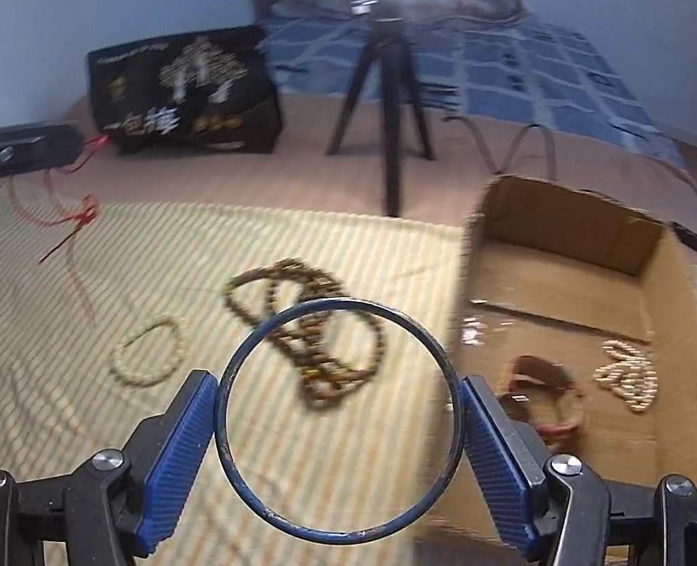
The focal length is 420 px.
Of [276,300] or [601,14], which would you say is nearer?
[276,300]

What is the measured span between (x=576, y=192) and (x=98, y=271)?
399mm

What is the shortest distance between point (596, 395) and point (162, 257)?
0.346 m

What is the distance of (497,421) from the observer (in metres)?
0.090

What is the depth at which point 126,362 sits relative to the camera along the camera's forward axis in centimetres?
26.1

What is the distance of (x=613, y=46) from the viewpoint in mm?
1157

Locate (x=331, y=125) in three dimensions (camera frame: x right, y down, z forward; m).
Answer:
(-0.019, -0.193, 0.495)

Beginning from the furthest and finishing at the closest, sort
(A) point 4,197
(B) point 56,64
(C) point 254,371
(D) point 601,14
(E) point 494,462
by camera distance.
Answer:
(D) point 601,14
(B) point 56,64
(A) point 4,197
(C) point 254,371
(E) point 494,462

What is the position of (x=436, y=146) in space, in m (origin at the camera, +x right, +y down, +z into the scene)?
(0.102, -0.156, 0.464)

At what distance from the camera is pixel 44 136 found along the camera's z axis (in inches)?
4.93

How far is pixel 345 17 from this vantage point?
962 millimetres

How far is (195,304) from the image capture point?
297 mm

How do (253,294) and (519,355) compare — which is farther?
(253,294)

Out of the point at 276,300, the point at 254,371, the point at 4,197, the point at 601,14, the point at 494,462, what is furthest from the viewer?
the point at 601,14

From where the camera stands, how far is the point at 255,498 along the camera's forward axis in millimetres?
101

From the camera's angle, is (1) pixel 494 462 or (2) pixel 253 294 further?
(2) pixel 253 294

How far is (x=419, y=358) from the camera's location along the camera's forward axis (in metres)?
0.267

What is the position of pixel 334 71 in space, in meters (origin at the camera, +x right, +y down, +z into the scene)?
(-0.022, -0.352, 0.645)

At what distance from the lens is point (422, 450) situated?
0.739 feet

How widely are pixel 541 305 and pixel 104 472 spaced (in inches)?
11.47

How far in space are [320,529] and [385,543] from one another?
0.035m

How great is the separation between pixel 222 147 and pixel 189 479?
41.9cm

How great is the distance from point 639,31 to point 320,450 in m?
1.707
